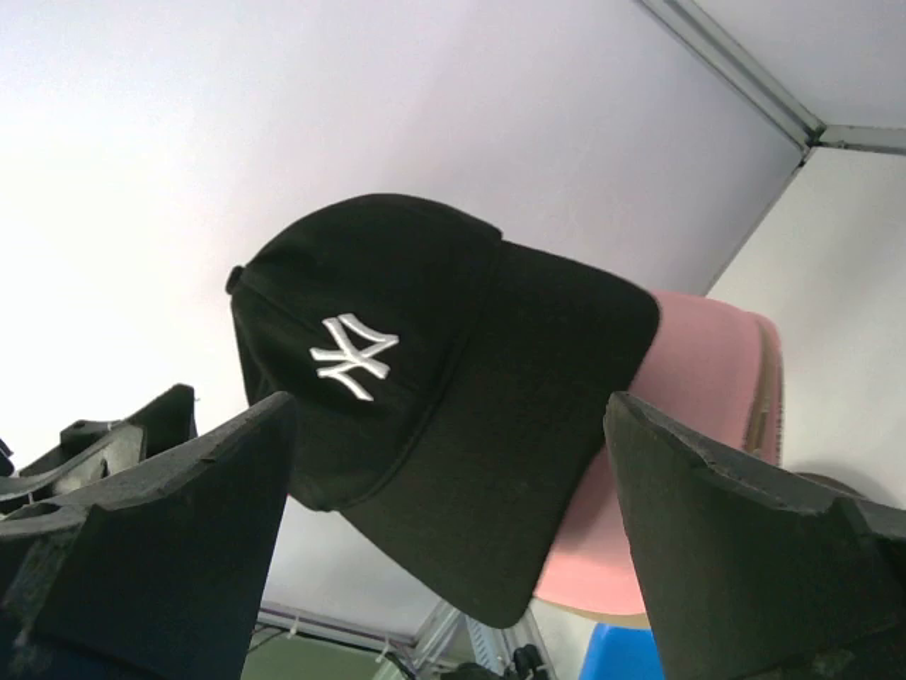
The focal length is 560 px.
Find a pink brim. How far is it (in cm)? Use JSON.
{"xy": [700, 374], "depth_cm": 21.7}
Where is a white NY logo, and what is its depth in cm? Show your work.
Position in the image: (350, 357)
Endpoints: (339, 380), (365, 326)
Apparent span = √((365 - 339)² + (380 - 326)²) = 60 px
Real span ≈ 2.5 cm
Depth = focal length · real span / apparent span = 560 · 2.5 / 60 = 23.3 cm
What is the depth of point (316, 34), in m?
0.585
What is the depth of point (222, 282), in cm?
66.9
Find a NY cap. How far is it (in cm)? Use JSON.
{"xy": [450, 360], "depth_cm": 22.4}
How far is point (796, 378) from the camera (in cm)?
57.5
